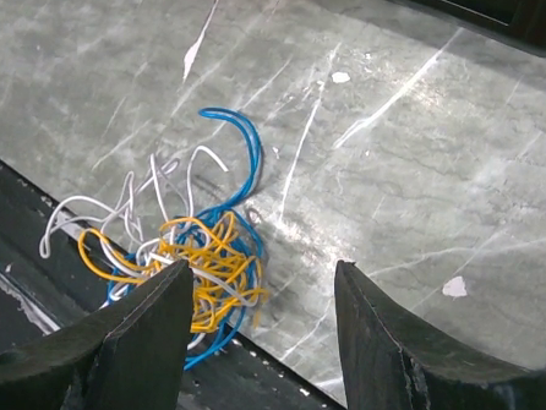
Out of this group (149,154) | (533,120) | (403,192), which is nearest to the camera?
(533,120)

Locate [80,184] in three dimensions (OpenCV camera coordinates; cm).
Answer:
(-11.8, -1.3, 29.7)

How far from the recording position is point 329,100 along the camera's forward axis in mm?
225

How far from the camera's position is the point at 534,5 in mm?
153

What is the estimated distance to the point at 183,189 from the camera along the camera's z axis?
261 millimetres

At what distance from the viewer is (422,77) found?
207mm

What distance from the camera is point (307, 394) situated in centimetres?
22.3

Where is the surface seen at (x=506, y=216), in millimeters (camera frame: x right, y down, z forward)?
(93, 4, 189)

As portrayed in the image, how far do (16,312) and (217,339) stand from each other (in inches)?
6.12

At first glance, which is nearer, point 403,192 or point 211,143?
point 403,192

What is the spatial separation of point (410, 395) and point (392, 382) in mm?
10

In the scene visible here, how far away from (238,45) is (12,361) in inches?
8.16

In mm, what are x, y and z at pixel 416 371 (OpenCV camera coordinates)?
(20, 23, 66)

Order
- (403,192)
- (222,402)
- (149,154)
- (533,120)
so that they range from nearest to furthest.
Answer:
(533,120)
(403,192)
(222,402)
(149,154)

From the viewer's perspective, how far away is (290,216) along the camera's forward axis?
23.1 cm

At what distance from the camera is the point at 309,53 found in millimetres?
231

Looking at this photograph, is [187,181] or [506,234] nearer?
[506,234]

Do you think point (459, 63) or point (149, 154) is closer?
point (459, 63)

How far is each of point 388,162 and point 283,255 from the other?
6.6 cm

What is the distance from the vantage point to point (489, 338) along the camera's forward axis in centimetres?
19.0

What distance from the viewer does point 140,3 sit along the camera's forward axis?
0.281m

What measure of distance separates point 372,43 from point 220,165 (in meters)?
0.095

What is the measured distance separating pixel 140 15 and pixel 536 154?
0.223 m
